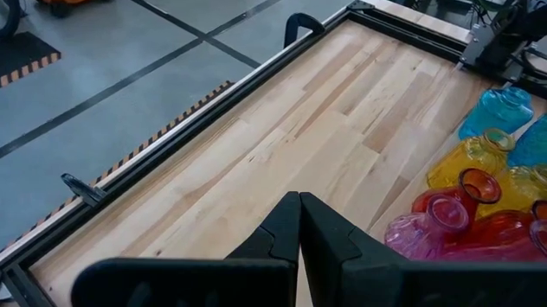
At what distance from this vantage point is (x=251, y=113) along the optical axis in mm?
541

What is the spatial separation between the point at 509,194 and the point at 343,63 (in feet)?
1.418

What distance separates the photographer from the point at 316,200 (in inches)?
3.73

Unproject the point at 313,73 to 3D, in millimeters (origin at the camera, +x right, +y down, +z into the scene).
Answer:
(90, -177, 624)

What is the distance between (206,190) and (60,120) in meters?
1.661

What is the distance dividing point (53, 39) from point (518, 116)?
273.5cm

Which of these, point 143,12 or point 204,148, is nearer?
point 204,148

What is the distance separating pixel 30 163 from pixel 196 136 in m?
1.470

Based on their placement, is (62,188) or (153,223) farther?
(62,188)

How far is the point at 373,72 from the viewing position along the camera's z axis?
2.092 feet

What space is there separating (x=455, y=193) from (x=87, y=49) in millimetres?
2465

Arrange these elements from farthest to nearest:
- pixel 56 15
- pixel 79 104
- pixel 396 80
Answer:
pixel 56 15 > pixel 79 104 > pixel 396 80

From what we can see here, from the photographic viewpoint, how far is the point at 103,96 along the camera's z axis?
1.765 m

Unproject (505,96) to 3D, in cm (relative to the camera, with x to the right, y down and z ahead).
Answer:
(33.9, -8.3, 40.0)

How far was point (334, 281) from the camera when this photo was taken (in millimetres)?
63

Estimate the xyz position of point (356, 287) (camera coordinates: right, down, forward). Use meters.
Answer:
(0.015, 0.025, 0.052)

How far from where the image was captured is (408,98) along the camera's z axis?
59.2 cm

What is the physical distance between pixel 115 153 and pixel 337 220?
1.675 metres

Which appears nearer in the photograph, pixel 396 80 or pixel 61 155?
pixel 396 80

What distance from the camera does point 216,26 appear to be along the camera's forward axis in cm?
230.6

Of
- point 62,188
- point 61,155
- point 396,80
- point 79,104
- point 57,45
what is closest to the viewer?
point 396,80

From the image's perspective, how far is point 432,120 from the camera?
554mm

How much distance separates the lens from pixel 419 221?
0.294 metres
